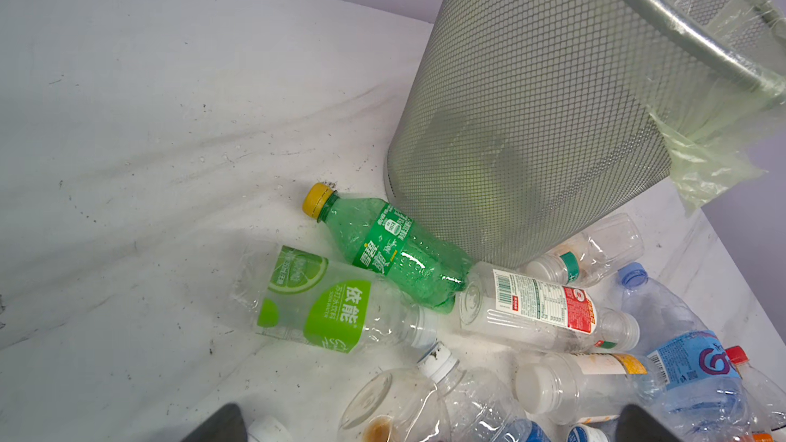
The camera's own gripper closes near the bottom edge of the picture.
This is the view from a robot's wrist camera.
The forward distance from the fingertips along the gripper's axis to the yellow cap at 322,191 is 243 mm.
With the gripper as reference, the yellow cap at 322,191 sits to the left.
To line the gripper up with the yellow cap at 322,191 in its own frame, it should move 96 mm left and 40 mm down.
